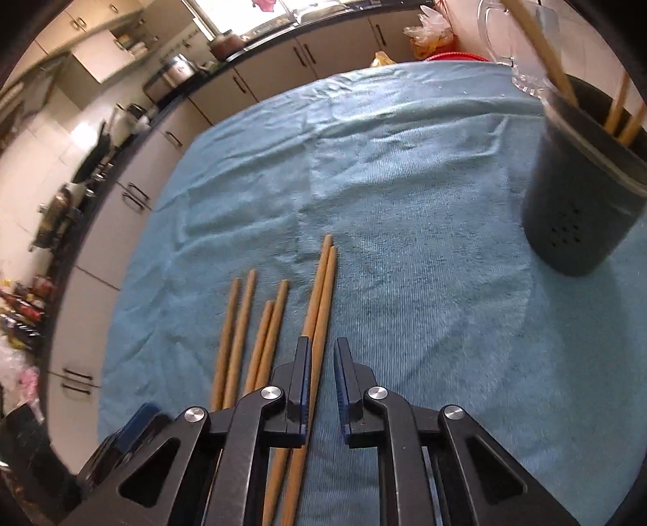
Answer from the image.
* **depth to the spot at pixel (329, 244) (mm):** 170
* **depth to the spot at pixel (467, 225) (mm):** 138
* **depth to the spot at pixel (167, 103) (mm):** 1012
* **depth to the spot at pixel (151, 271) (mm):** 259
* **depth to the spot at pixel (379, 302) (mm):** 141
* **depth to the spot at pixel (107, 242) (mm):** 691
